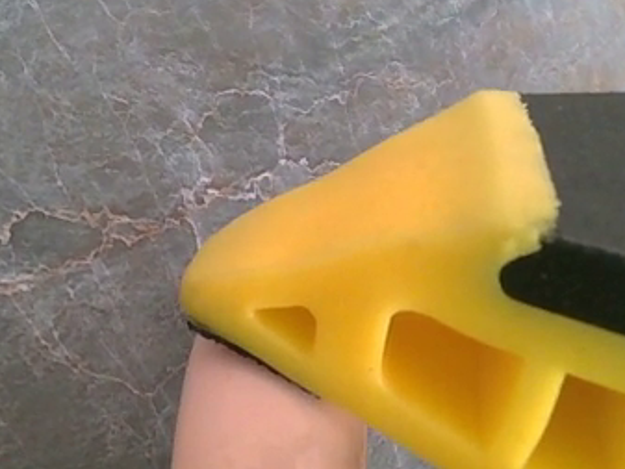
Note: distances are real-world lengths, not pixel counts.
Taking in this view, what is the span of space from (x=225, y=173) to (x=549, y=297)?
0.329 ft

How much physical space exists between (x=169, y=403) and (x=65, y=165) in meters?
0.043

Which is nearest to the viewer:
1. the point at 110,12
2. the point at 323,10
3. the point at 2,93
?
the point at 2,93

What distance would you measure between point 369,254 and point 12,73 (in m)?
0.078

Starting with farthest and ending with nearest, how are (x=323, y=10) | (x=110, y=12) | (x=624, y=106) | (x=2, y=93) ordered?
(x=323, y=10), (x=110, y=12), (x=2, y=93), (x=624, y=106)

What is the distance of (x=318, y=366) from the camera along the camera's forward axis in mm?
68

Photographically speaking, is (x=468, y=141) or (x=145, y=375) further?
(x=145, y=375)

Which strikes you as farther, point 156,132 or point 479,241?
point 156,132

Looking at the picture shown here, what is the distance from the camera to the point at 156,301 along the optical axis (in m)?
0.125

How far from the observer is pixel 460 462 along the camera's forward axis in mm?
63

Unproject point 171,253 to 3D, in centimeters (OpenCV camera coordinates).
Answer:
(-2.5, 0.3, 13.0)

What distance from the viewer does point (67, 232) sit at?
4.49 inches

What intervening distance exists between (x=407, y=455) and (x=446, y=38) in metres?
0.137

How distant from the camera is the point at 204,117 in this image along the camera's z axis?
14.6 centimetres

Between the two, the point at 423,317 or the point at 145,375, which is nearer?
the point at 423,317

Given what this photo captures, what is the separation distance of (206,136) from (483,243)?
9.8 centimetres

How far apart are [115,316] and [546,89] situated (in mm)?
244

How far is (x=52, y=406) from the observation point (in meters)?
0.105

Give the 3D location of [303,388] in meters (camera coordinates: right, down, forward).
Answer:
(-0.001, 0.015, 0.071)

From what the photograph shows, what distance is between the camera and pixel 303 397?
0.231 ft

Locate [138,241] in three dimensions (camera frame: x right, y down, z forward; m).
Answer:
(-0.030, 0.001, 0.125)

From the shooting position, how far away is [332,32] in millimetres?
190

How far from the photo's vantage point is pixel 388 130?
20.1 cm
